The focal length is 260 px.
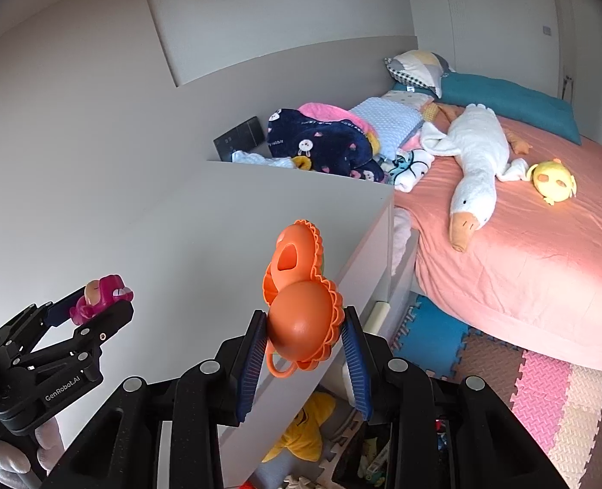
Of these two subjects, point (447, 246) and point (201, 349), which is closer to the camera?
point (201, 349)

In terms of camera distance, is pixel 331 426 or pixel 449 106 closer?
pixel 331 426

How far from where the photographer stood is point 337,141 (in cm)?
60.8

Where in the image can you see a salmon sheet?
(541, 254)

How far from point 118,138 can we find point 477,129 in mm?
1139

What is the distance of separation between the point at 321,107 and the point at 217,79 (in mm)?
312

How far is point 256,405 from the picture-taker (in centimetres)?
21.8

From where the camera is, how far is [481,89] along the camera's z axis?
118.5 centimetres

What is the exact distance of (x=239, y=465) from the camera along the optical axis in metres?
0.231

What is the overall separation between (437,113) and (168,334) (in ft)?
5.233

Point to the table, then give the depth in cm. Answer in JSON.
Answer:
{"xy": [197, 248], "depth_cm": 38.3}

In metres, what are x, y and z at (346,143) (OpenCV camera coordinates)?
(0.109, -0.245, 0.601)

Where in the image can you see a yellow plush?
(554, 181)

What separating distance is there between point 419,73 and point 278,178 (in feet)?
4.991

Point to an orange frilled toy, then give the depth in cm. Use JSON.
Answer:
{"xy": [300, 302], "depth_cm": 11.3}

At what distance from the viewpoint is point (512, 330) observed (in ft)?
2.268

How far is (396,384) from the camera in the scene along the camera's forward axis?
68 mm

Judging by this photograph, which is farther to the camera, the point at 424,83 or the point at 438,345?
the point at 424,83

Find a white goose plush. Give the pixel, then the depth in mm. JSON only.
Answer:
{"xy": [476, 156], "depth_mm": 724}

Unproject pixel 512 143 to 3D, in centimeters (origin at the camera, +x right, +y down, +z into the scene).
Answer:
(100.2, -48.8, 88.2)

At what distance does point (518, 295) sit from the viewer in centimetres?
60.9

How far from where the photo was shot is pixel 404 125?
0.876m
